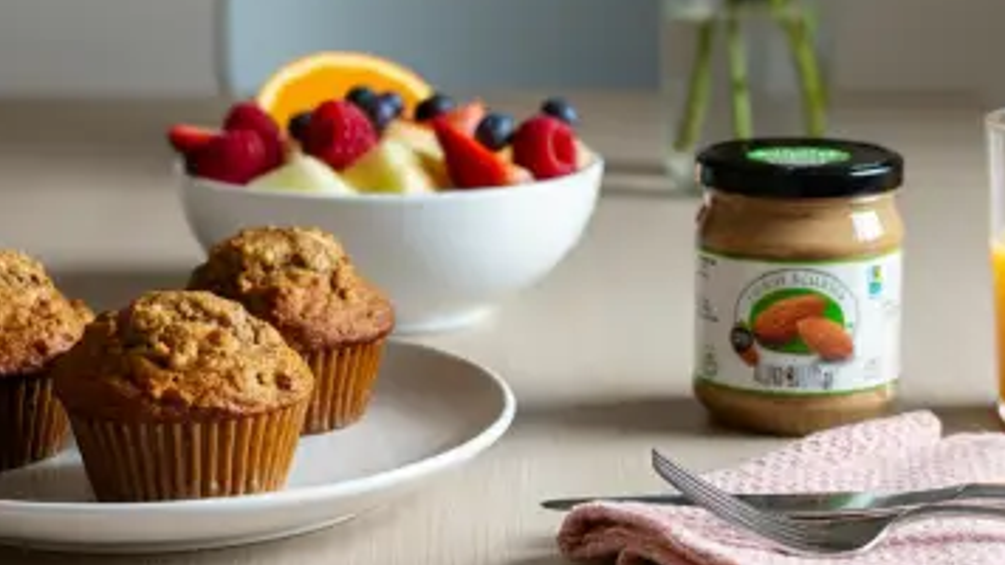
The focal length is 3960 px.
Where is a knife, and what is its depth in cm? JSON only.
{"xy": [1003, 495], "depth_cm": 110.4}
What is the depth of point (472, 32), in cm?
219.2
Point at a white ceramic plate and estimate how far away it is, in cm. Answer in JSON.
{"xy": [71, 518], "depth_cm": 105.6}
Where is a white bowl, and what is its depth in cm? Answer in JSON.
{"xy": [422, 238], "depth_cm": 133.7}
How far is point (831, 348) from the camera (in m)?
1.200
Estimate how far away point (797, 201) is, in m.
1.185
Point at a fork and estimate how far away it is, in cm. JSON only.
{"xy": [882, 524], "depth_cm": 108.8}
